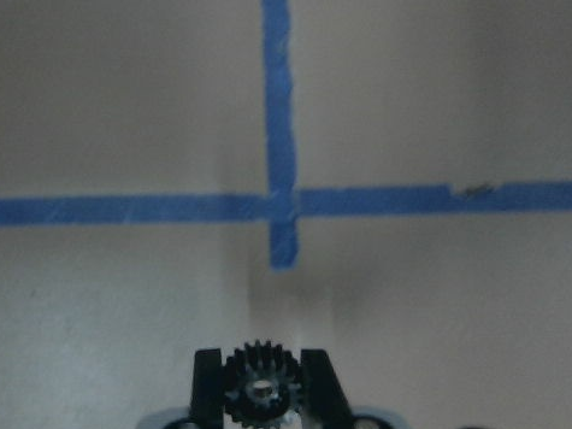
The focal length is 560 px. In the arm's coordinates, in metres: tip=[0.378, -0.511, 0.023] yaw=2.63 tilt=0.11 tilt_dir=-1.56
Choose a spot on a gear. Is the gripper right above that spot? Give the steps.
Gear: pixel (263, 375)
Where the gripper would land: (260, 384)
Gap right in the image ≈ 0.001 m
Gap up in the image ≈ 0.006 m
Image right, in the arm's axes = (cos(yaw), sin(yaw)) = (cos(2.63), sin(2.63)) = (-0.872, 0.490)
Image up, in the arm's axes = (-sin(yaw), cos(yaw)) = (-0.490, -0.872)
Move = gap right * image right + gap up * image up = 0.001 * (-0.872, 0.490) + 0.006 * (-0.490, -0.872) = (-0.004, -0.005) m
New position = tip + move = (0.378, -0.511) + (-0.004, -0.005) = (0.374, -0.516) m
Length of the move = sqrt((-0.004)^2 + (-0.005)^2) = 0.006 m
Lined up (within 0.02 m)? 0.006 < 0.02, so yes
